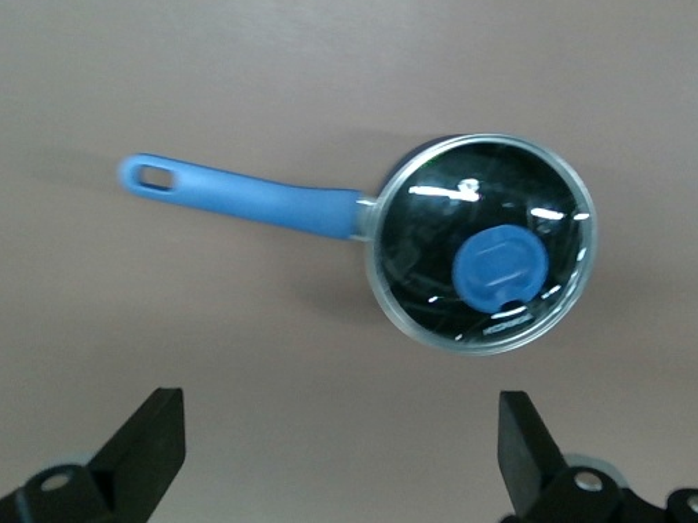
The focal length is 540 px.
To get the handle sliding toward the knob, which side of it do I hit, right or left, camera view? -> Left.
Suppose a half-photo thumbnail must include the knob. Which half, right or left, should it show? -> Right.
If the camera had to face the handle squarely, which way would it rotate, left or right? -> Left.
